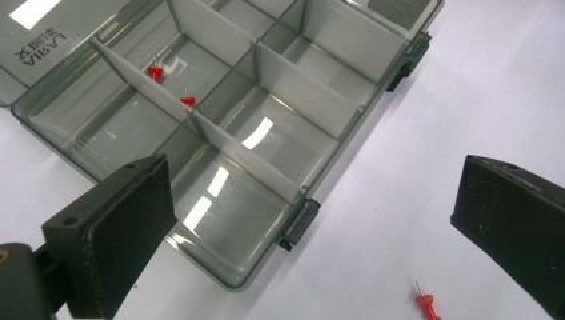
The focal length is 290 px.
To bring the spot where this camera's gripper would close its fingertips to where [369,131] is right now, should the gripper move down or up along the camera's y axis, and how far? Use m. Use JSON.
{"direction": "up", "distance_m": 0.020}

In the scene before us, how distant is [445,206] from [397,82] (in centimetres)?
8.1

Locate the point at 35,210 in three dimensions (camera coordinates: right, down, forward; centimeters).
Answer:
(-13.4, 2.7, 15.6)

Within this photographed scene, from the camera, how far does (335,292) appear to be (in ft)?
0.514

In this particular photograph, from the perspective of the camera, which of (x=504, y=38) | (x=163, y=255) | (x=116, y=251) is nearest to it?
(x=116, y=251)

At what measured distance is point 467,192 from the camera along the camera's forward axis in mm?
81

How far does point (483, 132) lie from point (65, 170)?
0.847ft

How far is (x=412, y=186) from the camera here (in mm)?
177

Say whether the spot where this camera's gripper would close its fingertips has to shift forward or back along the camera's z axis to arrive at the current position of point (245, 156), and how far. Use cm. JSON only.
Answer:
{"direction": "forward", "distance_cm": 2.8}

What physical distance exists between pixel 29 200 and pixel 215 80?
12.3 centimetres

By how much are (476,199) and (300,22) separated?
0.146 meters

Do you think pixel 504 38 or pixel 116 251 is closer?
pixel 116 251

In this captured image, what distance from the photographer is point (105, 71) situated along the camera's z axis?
0.584ft

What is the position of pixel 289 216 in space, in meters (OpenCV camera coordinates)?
(0.003, 0.024, 0.125)

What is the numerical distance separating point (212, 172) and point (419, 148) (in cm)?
12.9

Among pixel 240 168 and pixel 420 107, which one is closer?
pixel 240 168

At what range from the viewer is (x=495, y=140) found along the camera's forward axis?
0.189 metres

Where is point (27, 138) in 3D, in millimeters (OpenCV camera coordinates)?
(-148, -13, 166)

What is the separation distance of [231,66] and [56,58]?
0.315 feet

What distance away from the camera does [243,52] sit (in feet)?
0.530

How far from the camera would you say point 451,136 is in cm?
18.7

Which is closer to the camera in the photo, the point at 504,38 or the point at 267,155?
the point at 267,155

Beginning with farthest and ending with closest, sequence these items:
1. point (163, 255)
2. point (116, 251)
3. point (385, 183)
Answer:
1. point (385, 183)
2. point (163, 255)
3. point (116, 251)

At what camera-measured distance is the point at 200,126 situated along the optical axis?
0.474ft

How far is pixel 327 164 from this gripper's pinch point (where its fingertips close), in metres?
0.022

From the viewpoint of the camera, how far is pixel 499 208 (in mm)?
71

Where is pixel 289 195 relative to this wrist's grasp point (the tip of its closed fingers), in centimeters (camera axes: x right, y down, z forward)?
(-0.6, 1.6, 3.7)
